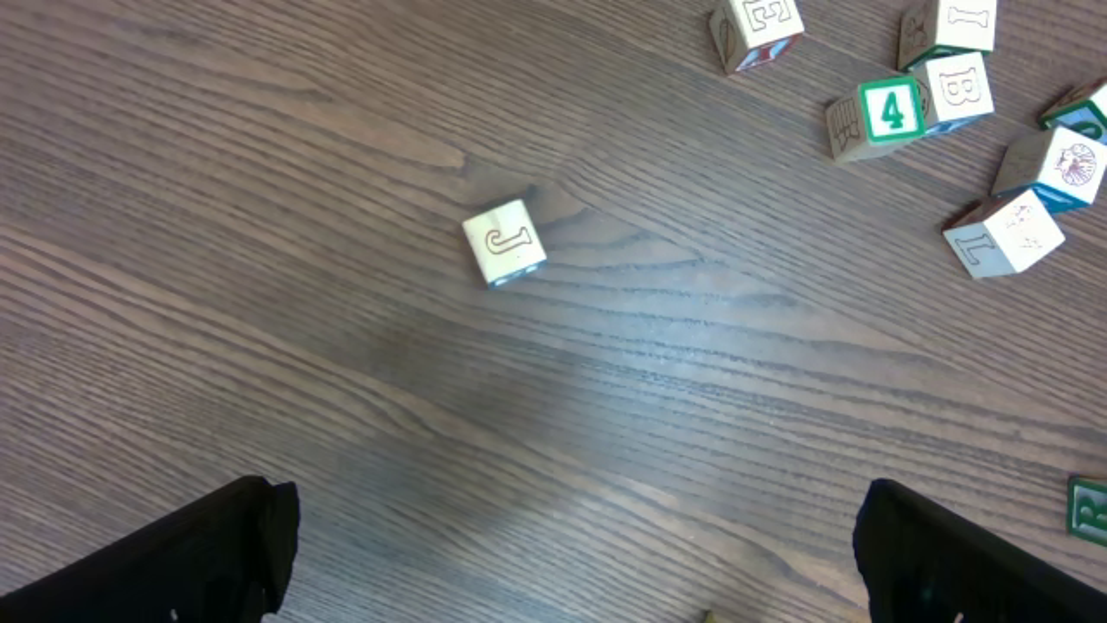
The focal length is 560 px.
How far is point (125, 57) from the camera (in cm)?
27.9
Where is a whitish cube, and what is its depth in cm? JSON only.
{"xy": [947, 26], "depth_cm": 27.1}
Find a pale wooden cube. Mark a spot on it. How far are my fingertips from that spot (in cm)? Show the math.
Where the fingertips would meet: at (550, 511), depth ≈ 9.5 cm
Pale wooden cube: at (502, 234), depth ≈ 25.6 cm
Ahead = object depth - fingertip depth = 25.6 - 9.5 = 16.1 cm
Right of the fingertips ≈ -2.3 cm
Down from the fingertips ≈ -6.9 cm
Straight-line distance = √(ahead² + right² + down²) = √(16.1² + (-2.3)² + (-6.9)²) = 17.7 cm
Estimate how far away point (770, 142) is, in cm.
29.6
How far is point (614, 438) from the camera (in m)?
0.285
